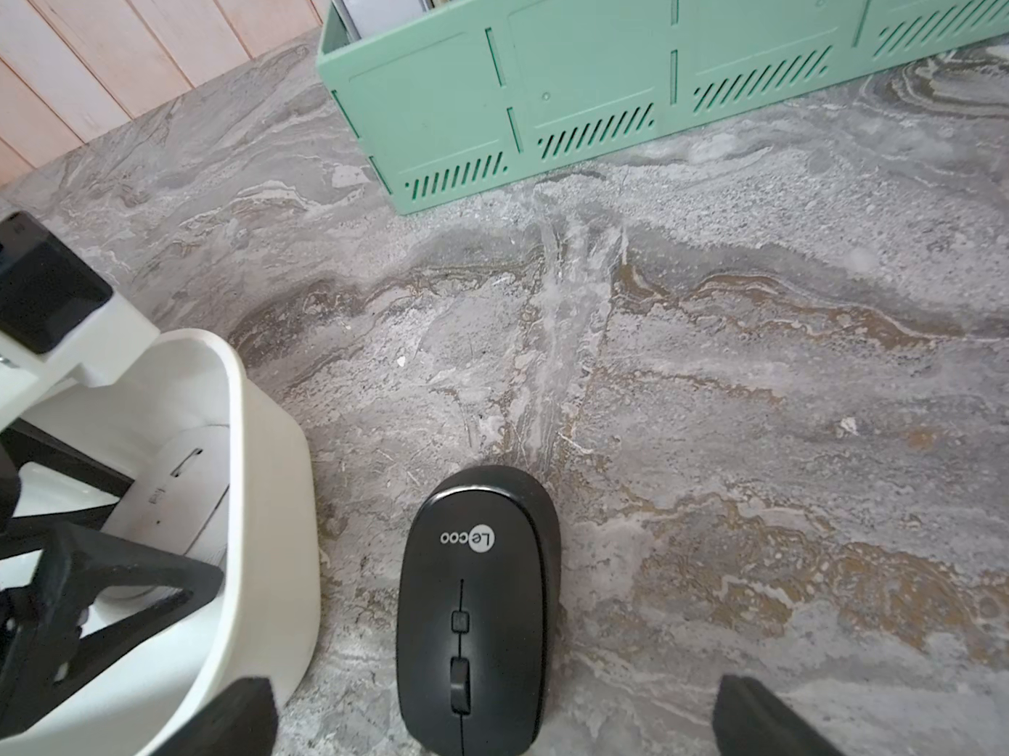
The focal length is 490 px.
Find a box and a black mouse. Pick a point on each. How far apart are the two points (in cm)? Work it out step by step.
Box: pixel (274, 524), depth ≈ 18.7 cm
Black mouse: pixel (478, 613), depth ≈ 16.9 cm
Offset across the image ≈ 8.2 cm
Depth offset = 18.7 - 16.9 = 1.8 cm
Straight-line distance = √(offset across the image² + depth offset²) = √(8.2² + 1.8²) = 8.4 cm
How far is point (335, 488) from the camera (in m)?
0.242
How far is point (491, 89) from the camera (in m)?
0.241
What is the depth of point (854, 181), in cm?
22.0
